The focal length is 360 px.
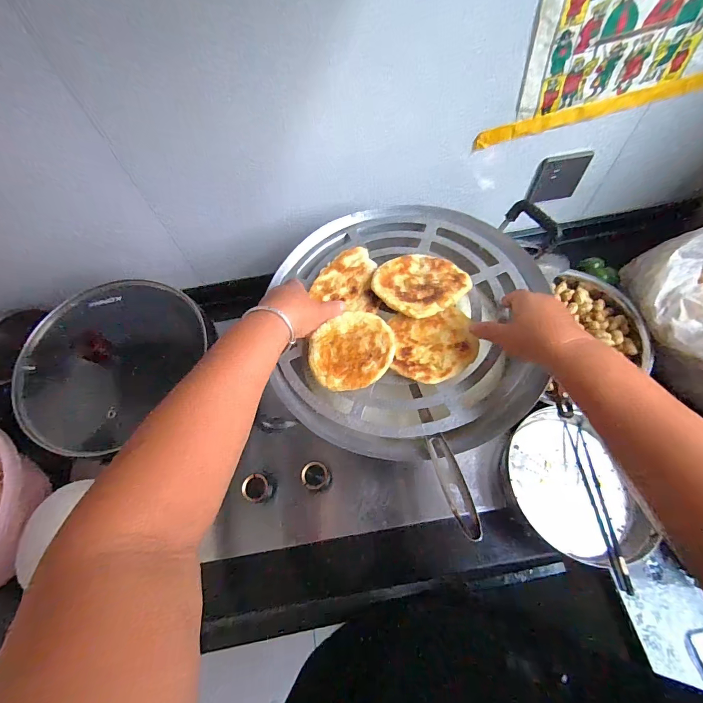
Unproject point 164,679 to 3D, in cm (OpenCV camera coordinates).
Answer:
(-8.9, 15.6, 17.3)

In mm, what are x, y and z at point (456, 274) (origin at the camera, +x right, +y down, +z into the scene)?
(139, -101, 480)

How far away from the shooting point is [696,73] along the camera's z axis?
50.1 centimetres

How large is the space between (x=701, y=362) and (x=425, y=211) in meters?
0.441

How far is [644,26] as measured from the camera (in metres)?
0.442

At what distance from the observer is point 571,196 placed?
0.669 meters

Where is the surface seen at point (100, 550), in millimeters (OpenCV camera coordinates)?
(-139, 110, 202)

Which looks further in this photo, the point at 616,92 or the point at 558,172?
the point at 558,172

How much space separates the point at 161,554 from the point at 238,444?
102 millimetres

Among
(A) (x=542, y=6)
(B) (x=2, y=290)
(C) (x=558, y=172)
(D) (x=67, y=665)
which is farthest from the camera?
(B) (x=2, y=290)

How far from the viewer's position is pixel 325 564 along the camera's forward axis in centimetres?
59.1

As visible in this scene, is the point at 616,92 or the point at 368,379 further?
the point at 616,92

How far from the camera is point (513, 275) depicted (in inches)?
19.42

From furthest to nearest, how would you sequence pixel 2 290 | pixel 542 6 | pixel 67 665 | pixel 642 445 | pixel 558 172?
pixel 2 290 > pixel 558 172 > pixel 542 6 > pixel 642 445 > pixel 67 665

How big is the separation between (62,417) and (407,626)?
578mm

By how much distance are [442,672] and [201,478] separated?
1.561 feet

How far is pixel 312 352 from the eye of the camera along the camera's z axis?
0.444 m

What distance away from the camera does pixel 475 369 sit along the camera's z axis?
43.0 cm

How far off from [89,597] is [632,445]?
0.378 metres

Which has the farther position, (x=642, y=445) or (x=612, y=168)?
(x=612, y=168)

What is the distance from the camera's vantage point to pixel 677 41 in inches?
18.15

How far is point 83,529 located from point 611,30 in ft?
2.358

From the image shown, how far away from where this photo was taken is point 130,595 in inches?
7.63
